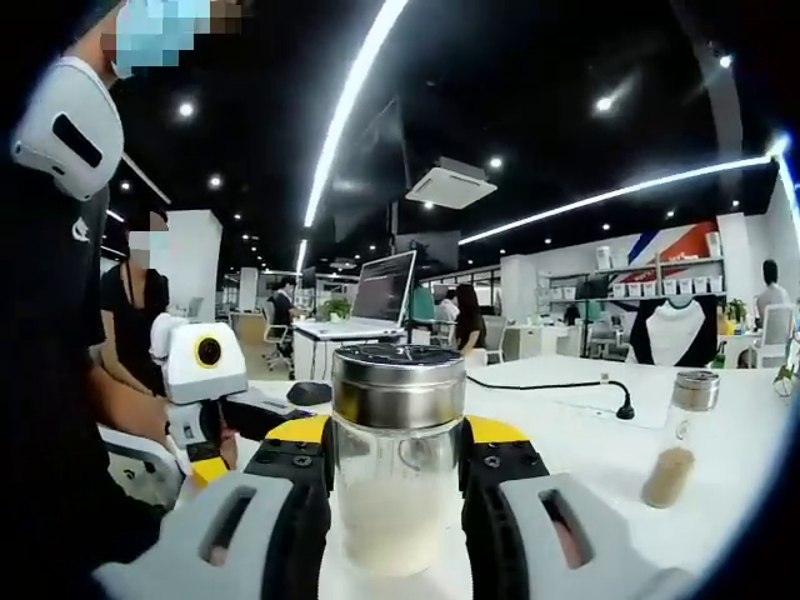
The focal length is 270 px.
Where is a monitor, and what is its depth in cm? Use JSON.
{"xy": [384, 281], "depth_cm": 90.2}
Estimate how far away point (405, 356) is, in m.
0.097
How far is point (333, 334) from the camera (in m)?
0.663
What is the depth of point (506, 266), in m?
5.439
